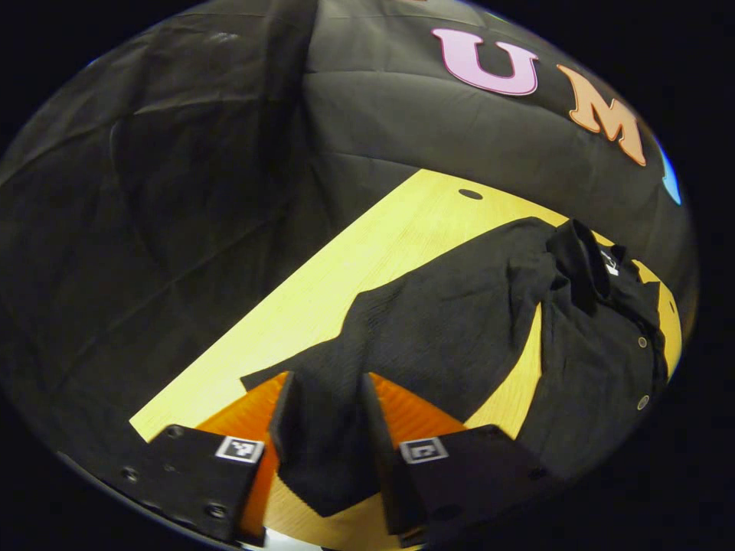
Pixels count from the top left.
Q1. What distance is there between pixel (302, 170) and the yellow wooden table at (339, 283)?
1) 1.16 m
2) 2.34 m
3) 0.58 m
A1. 3)

Q2. Tell me the distance between the camera and pixel (203, 319).
1) 1.04 m
2) 0.44 m
3) 0.68 m
A2. 2)

Q3. The yellow wooden table at (339, 283) is how far from the camera?
1) 0.48 m
2) 0.30 m
3) 0.19 m
A3. 3)

Q4. How much distance separates the camera from pixel (286, 428)?
1) 0.04 m
2) 0.08 m
A4. 2)

Q5. Compare pixel (435, 314) with pixel (466, 115): which one is closer to the camera?
1) pixel (466, 115)
2) pixel (435, 314)
A5. 2)

